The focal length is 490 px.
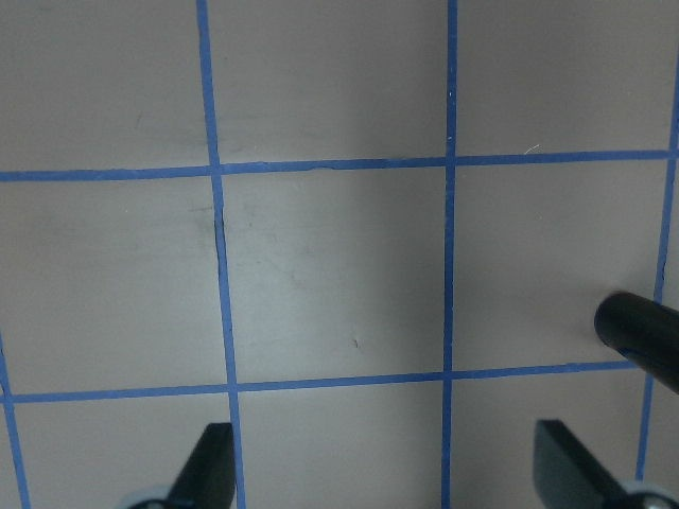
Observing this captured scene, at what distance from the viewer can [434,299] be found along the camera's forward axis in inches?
21.15

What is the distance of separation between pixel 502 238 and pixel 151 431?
1.448ft

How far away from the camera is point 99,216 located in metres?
0.497

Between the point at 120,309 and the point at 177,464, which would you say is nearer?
the point at 120,309

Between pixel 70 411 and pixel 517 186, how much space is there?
54.2cm

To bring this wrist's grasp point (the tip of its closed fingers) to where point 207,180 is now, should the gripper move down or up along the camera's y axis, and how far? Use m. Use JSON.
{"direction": "up", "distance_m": 0.132}

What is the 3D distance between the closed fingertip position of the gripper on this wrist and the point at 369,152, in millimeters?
378

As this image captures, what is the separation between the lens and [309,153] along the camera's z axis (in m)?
0.498

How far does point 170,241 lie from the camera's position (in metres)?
0.507

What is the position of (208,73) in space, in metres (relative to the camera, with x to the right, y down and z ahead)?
(-0.132, -0.175, 0.477)

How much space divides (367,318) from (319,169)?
16.9cm

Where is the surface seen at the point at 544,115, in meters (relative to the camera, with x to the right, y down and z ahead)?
(0.207, -0.143, 0.506)

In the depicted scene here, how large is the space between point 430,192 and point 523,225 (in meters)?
0.109

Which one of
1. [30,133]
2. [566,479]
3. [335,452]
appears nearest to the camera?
[566,479]

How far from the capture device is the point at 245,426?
0.552 meters

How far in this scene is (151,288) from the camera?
515 millimetres

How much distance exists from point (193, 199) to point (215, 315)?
0.125 meters

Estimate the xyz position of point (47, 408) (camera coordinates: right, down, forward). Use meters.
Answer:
(-0.324, 0.170, 0.533)

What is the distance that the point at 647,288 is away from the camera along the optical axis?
55.2 cm

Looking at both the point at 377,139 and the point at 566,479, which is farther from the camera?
the point at 377,139

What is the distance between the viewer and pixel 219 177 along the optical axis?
497mm

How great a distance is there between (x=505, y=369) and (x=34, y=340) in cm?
51.5

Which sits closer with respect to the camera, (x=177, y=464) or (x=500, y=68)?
(x=500, y=68)

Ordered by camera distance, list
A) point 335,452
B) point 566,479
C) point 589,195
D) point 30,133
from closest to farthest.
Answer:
point 566,479 → point 30,133 → point 589,195 → point 335,452

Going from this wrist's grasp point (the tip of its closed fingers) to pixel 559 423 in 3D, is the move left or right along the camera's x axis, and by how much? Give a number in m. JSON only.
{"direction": "right", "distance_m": 0.050}

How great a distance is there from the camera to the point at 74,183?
0.490 m

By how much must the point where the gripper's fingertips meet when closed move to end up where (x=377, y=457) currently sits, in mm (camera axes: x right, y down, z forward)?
(26, 179, 409)
